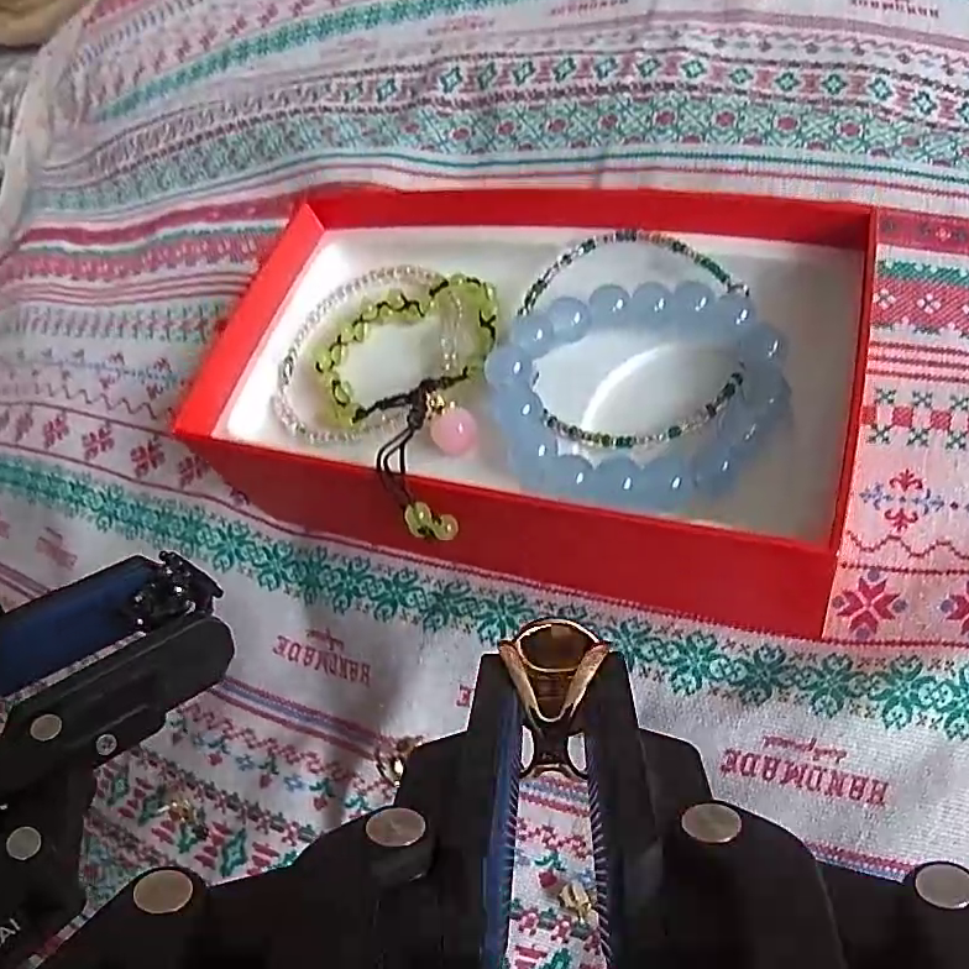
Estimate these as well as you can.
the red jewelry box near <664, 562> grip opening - 107 millimetres.
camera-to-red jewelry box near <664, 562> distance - 163 millimetres.
